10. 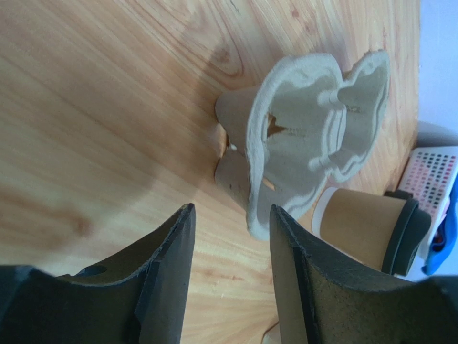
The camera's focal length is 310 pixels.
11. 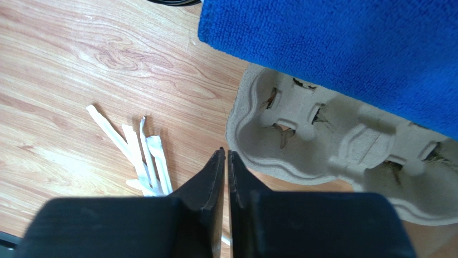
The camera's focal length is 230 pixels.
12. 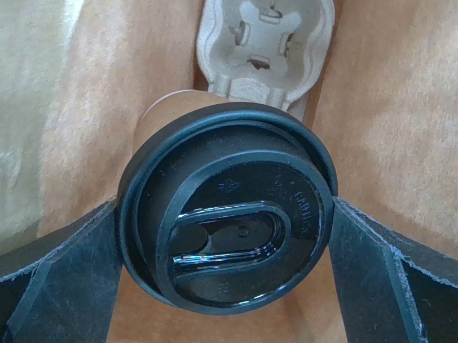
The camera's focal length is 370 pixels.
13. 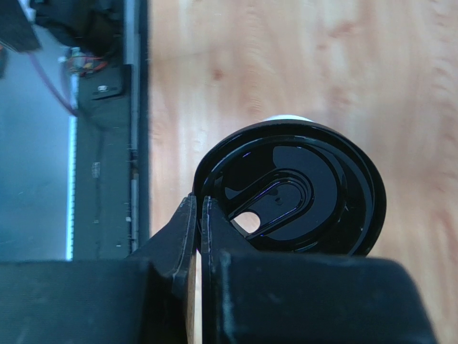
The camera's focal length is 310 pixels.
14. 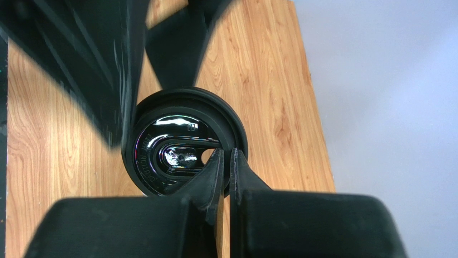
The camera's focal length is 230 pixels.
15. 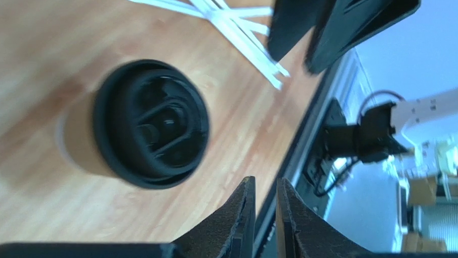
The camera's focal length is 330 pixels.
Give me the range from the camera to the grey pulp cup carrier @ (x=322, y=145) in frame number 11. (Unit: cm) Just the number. 20.0
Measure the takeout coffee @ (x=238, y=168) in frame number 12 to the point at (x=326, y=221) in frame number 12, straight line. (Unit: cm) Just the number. 4.1
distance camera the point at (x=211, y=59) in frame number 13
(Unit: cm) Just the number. 45.4
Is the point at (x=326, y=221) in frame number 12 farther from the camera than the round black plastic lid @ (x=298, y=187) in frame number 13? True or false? false
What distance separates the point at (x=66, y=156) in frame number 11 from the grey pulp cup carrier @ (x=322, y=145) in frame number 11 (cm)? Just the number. 31.0
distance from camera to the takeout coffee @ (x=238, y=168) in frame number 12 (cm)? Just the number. 11.8
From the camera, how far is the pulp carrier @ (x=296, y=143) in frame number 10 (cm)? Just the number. 21.7
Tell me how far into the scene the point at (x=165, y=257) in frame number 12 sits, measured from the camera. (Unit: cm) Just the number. 11.8
